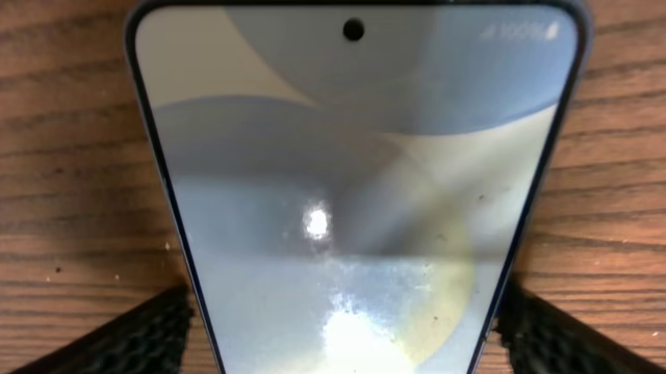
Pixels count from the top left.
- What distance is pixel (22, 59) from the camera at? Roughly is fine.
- 6cm.
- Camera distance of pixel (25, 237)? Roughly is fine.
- 8cm.
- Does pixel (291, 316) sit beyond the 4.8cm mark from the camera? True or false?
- True.
